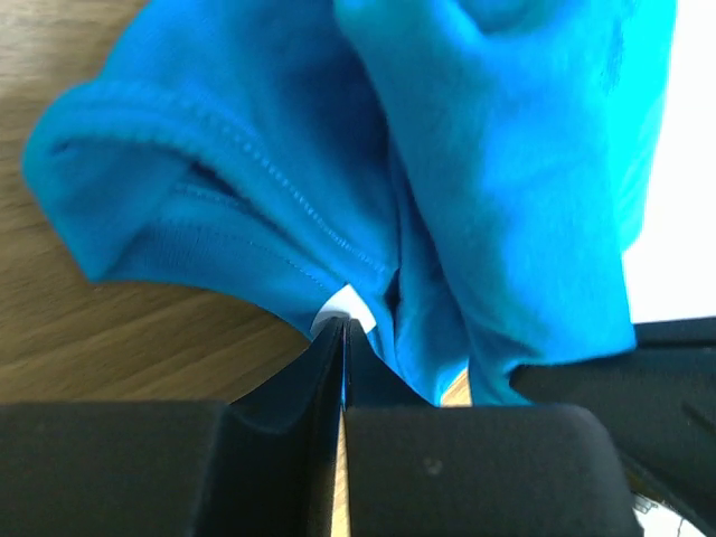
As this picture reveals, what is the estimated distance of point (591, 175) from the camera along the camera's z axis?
0.292 ft

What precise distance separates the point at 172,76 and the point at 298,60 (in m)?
0.028

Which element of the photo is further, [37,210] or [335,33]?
[335,33]

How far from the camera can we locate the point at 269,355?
134 mm

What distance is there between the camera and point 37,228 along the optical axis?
77 mm

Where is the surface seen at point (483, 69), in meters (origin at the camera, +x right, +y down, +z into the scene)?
(0.024, -0.040, 0.084)

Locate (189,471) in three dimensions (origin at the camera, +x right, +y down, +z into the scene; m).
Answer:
(-0.012, 0.014, 0.031)

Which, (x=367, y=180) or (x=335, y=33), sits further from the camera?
(x=367, y=180)

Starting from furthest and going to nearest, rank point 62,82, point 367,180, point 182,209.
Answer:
1. point 367,180
2. point 182,209
3. point 62,82

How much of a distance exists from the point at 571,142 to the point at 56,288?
10.5 centimetres

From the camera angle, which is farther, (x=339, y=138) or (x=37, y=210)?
(x=339, y=138)

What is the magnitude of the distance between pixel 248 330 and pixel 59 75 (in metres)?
0.073

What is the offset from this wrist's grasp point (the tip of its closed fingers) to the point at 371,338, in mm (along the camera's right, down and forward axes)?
(10, 6, 3)

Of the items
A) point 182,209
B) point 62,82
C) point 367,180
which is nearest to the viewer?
point 62,82

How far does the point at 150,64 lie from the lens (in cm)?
7.8

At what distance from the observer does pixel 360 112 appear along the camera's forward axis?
11.2cm

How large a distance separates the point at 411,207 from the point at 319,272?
0.034m

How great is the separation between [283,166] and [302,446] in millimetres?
72

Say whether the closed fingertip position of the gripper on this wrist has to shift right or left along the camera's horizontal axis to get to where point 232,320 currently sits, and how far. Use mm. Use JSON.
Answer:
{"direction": "left", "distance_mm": 29}

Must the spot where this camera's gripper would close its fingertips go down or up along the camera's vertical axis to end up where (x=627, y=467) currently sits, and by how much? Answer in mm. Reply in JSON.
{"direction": "down", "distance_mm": 29}

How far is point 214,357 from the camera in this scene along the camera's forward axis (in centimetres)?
11.7

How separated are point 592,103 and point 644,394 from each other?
0.196 feet

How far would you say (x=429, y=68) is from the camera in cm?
8.6

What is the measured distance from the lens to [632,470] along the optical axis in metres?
0.101

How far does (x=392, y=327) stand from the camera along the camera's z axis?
155 millimetres

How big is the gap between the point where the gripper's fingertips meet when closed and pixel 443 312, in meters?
0.035

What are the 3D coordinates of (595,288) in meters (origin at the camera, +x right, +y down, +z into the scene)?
(0.051, 0.003, 0.094)
